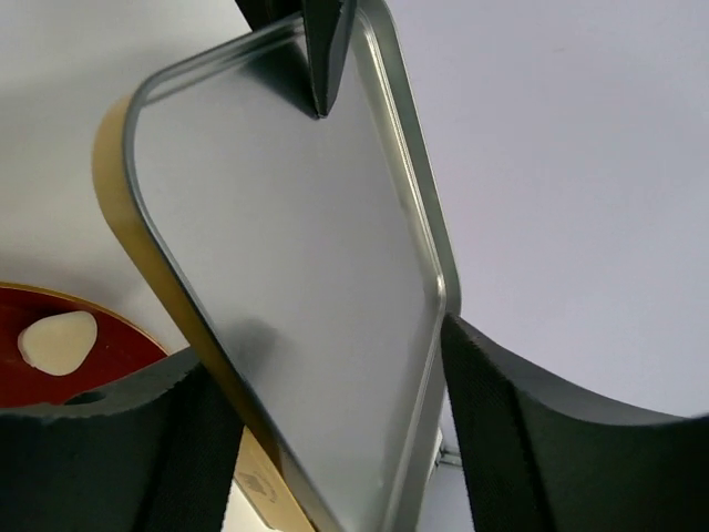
The side of the image the lid at (284, 229) must move toward to reach the round red plate at (122, 351) is the left.
The vertical direction in the picture that takes the lid at (284, 229) to the round red plate at (122, 351) is down.
the lid at (284, 229) is the destination; in depth from the camera, the round red plate at (122, 351) goes closer
